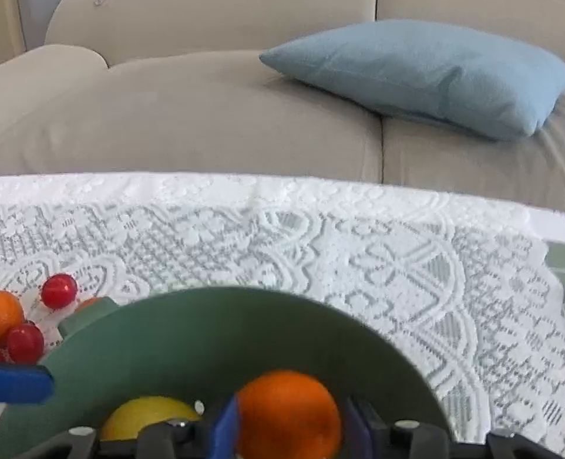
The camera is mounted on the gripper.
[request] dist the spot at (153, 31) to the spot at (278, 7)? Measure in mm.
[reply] 356 mm
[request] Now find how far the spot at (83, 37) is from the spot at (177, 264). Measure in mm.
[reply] 1137 mm
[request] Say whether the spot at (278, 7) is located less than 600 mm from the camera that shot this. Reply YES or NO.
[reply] NO
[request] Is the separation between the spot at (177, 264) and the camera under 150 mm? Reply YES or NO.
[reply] NO
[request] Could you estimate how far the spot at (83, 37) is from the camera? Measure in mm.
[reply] 1162 mm
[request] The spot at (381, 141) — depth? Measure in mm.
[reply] 631 mm
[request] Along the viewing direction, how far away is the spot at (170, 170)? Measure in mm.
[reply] 534 mm
